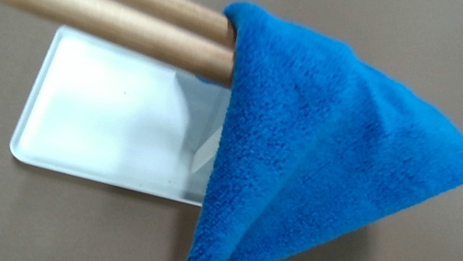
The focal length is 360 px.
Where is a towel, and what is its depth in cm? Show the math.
Position in the image: (331, 146)
Edge pixels: (236, 3), (341, 235)
Size in pixels = √((341 - 236)² + (235 - 3)²) = 255 px
Physical size ≈ 11.9 cm
Distance = focal length × physical size / size in pixels = 360 × 11.9 / 255 = 16.8 cm
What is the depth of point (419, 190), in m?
0.167
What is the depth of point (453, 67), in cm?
39.8
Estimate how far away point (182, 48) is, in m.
0.137
